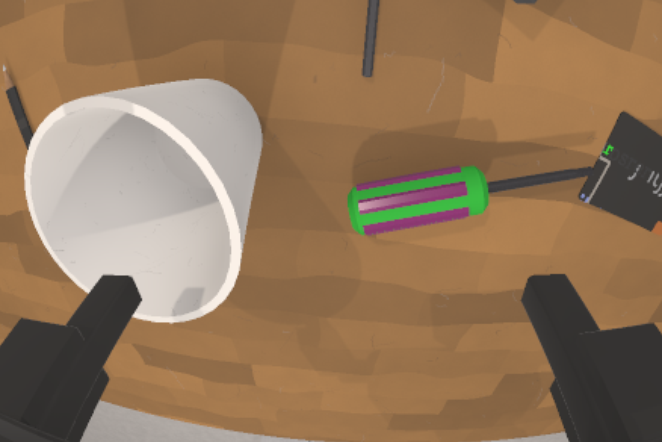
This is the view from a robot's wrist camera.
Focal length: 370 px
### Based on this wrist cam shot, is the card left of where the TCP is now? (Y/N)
N

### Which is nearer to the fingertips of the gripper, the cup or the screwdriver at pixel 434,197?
screwdriver

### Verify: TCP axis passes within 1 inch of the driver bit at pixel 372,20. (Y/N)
N

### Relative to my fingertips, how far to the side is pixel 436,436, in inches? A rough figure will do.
3 right

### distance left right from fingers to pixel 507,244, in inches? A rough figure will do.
4 right

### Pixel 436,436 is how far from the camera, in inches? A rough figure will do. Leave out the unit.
13

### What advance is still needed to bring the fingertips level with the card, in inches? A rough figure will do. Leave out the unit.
3

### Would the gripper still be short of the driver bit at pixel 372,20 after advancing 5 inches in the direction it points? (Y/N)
N

